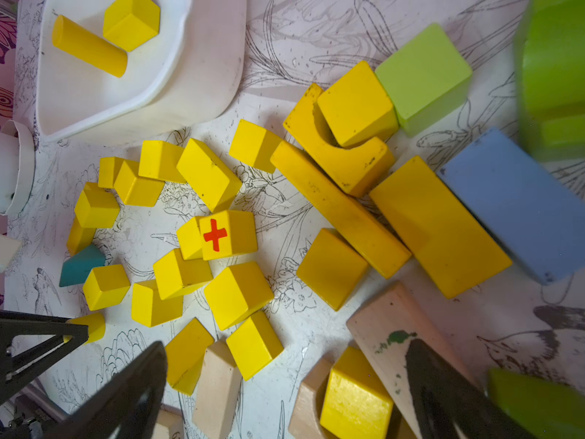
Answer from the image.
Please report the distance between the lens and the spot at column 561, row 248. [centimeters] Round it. Looks like 10cm.
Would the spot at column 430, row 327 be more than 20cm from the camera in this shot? no
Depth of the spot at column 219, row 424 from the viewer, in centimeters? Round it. 18cm.
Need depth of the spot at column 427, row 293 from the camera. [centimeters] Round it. Approximately 14cm.
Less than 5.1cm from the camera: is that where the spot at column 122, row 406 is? no
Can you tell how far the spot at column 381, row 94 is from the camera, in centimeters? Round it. It's about 12cm away.
